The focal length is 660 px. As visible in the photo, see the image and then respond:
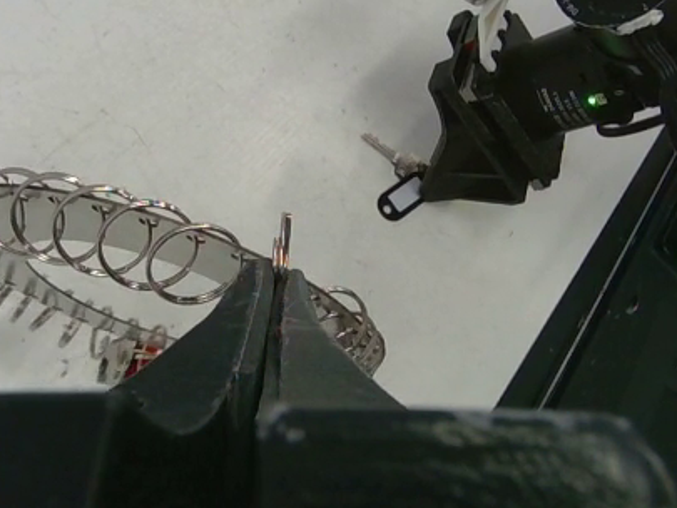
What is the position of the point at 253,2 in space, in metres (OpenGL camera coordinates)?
(-0.063, 0.187, -0.473)

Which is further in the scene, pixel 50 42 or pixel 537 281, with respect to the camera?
pixel 537 281

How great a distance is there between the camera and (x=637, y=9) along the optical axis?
11.19 inches

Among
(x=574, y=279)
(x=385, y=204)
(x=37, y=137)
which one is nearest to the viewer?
(x=37, y=137)

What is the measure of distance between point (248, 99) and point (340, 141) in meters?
0.07

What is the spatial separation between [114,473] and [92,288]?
362mm

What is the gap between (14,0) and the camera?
40.7 cm

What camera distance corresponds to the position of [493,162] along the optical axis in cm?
39.4

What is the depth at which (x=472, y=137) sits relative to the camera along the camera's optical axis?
38.3cm

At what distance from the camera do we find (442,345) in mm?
445

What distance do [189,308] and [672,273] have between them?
1.253 feet

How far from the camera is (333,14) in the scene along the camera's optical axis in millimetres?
496

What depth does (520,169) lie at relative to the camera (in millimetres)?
395

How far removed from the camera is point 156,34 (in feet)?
1.43

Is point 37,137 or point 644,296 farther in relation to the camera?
point 644,296

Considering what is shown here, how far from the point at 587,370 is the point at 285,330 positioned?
42.9 cm

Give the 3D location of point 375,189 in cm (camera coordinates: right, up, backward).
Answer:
(2.5, 4.5, -46.2)
